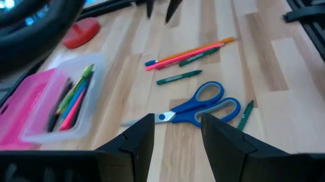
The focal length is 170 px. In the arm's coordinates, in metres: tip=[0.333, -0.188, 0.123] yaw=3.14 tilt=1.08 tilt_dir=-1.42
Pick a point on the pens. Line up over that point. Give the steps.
Pens: pixel (185, 57)
Going straight down, the gripper lands at: (201, 172)
Offset right in the image ~ 0.002 m
Offset up in the image ~ 0.216 m
Image right, in the arm's axes = (cos(yaw), sin(yaw)) = (cos(3.14), sin(3.14)) = (-1.000, 0.002)
Image up, in the arm's axes = (-sin(yaw), cos(yaw)) = (-0.002, -1.000)
Move = offset right * image right + offset up * image up = 0.002 * (-1.000, 0.002) + 0.216 * (-0.002, -1.000) = (-0.002, -0.216) m
Target = tip + move = (0.333, -0.188) + (-0.002, -0.216) = (0.331, -0.404) m
Distance to move = sqrt((-0.002)**2 + (-0.216)**2) = 0.216 m
Lined up to begin with (within 0.02 m)? 0.216 >= 0.02, so no
